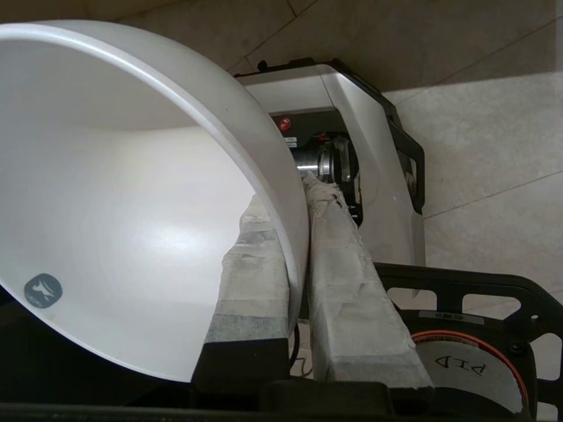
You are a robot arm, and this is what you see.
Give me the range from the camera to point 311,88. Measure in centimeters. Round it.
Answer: 88cm
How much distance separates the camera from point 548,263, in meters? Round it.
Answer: 1.10m
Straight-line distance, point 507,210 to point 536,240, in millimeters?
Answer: 121mm
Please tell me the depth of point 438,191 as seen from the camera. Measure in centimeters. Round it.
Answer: 112cm
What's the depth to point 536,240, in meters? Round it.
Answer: 1.08m
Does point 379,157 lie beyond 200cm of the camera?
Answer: No
